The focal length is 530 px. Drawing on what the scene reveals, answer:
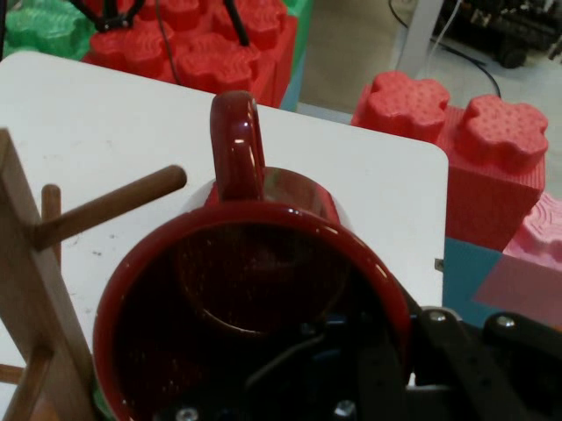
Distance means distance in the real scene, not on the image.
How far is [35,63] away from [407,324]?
692mm

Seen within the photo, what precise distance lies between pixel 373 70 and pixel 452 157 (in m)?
0.951

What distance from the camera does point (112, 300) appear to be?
149 millimetres

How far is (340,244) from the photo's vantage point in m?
0.142

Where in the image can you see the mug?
[255,307]

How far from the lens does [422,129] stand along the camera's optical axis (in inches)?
30.01

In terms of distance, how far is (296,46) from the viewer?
3.433 ft

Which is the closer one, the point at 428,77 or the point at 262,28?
the point at 262,28

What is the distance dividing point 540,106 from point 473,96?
0.208 metres

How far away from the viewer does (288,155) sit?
0.629 metres

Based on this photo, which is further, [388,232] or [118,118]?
[118,118]

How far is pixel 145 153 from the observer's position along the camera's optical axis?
1.998 feet

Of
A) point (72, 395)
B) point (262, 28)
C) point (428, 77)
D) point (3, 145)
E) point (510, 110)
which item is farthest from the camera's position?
point (428, 77)

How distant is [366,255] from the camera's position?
143 mm

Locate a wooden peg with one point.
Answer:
(110, 205)

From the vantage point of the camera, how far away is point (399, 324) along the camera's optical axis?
143 millimetres

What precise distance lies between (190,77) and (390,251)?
1.404 ft

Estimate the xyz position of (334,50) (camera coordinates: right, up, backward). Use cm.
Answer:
(16.8, 51.3, -170.9)

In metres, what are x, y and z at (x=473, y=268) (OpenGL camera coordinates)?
(0.324, -0.100, -0.902)
